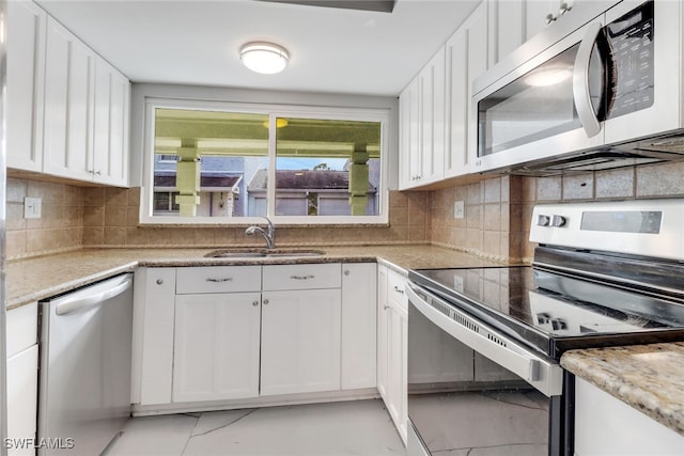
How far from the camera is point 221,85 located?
8.16 ft

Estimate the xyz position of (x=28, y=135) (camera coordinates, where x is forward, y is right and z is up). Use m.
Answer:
(1.50, -1.33, 0.39)

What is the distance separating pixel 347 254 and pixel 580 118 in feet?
4.79

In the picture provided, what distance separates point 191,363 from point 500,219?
179cm

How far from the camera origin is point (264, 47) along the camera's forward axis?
184 cm

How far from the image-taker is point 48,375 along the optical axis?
116 cm

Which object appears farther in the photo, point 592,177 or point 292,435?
point 292,435

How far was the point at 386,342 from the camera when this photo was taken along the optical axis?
192cm

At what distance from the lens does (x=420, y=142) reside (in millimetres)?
2193

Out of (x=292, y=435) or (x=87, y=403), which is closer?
(x=87, y=403)

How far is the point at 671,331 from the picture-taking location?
0.66m

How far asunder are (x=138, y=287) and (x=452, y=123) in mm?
1829

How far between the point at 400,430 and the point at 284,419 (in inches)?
25.4

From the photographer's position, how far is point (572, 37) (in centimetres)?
91

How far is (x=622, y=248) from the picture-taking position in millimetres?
1015

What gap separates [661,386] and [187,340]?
1.93m

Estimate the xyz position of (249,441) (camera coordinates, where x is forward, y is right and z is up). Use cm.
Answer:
(173, -45, -105)

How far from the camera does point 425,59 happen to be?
2.02m

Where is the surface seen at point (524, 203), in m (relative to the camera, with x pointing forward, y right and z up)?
(1.72, 0.89, 0.12)

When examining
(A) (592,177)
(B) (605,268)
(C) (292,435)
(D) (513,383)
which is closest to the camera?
(D) (513,383)

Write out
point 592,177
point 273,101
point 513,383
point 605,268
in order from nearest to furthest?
point 513,383, point 605,268, point 592,177, point 273,101

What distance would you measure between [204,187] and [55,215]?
895 millimetres

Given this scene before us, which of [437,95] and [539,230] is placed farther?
[437,95]
